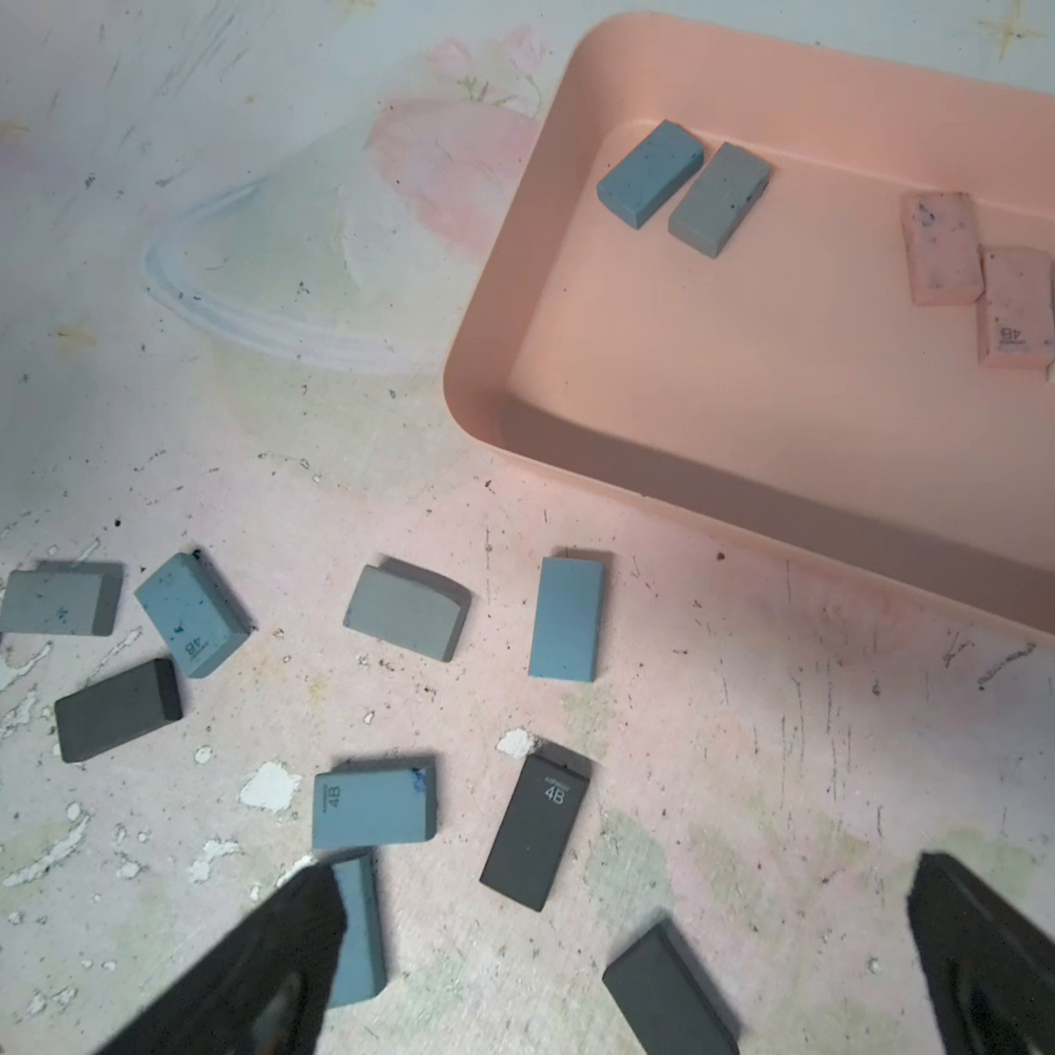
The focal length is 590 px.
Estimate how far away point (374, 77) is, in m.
0.311
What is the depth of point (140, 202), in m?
0.306
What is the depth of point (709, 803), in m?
0.222
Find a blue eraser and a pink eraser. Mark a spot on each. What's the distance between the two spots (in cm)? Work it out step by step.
Blue eraser: pixel (665, 159), depth ≈ 27.0 cm
Pink eraser: pixel (940, 229), depth ≈ 25.3 cm
Difference in the image plane ≈ 12.2 cm
Depth difference = 27.0 − 25.3 = 1.7 cm
Total distance = √(difference in the image plane² + depth difference²) = √(12.2² + 1.7²) = 12.3 cm
